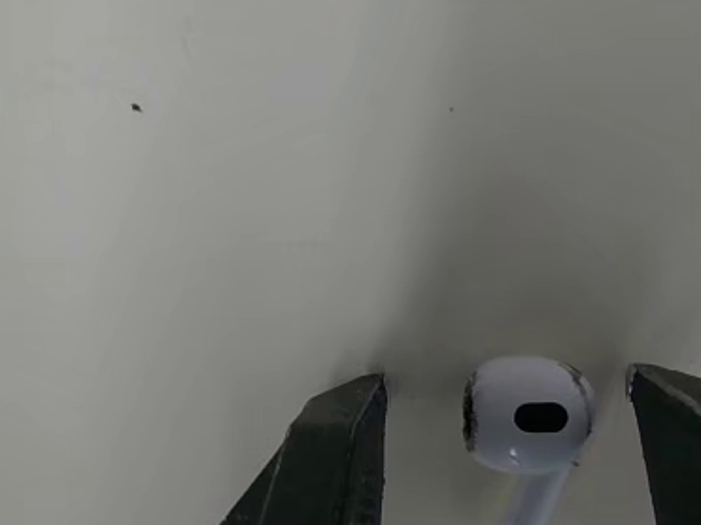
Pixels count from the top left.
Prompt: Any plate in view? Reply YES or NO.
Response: NO

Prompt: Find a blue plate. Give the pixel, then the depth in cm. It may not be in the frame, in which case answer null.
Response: null

Prompt: distance camera the loose earbud @ (528, 422)
Answer in cm. Leave out the unit. It may not be in the frame, in which case answer null.
Response: 9.1

